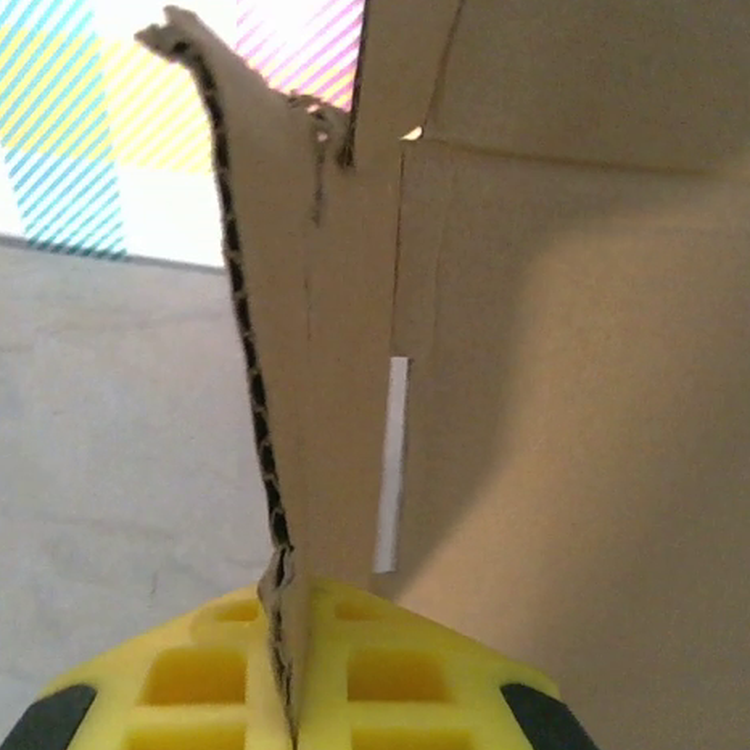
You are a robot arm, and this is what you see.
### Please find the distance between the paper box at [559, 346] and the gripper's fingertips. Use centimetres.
10.4

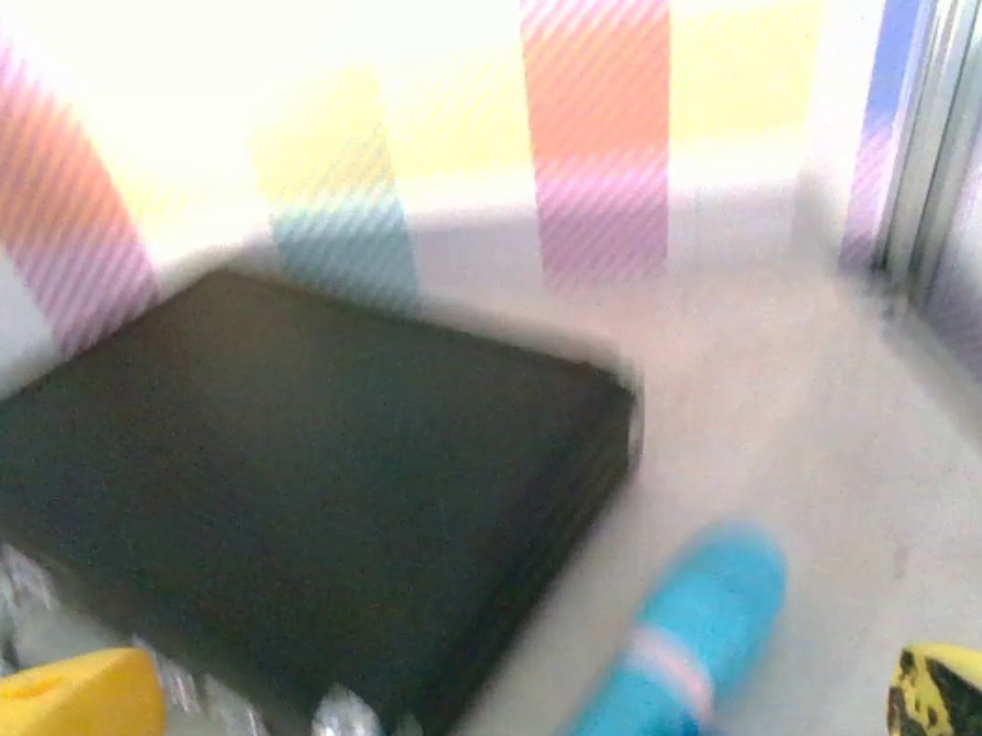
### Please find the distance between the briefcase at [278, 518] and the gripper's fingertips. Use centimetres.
20.9

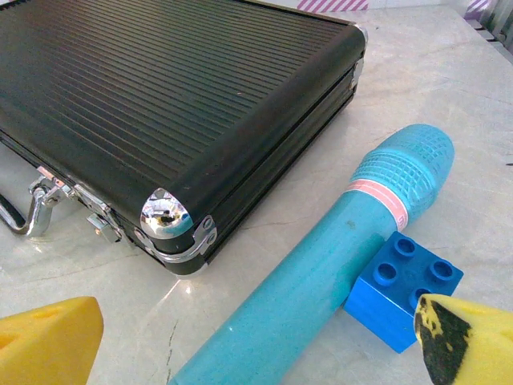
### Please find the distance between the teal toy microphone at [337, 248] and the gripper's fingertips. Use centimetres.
6.4

